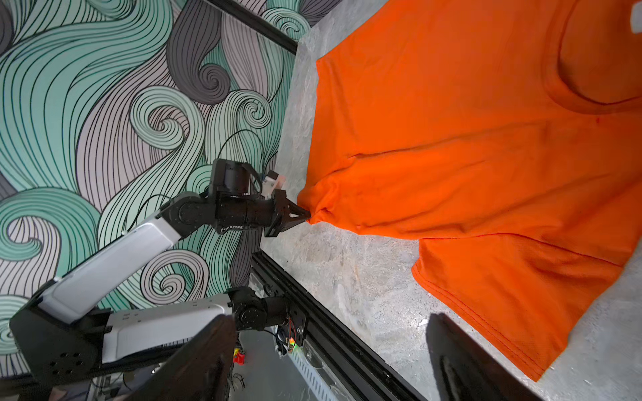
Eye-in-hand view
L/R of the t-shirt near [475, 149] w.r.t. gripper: Right.
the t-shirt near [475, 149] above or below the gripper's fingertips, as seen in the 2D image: Above.
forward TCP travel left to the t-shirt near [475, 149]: 0.212 m.
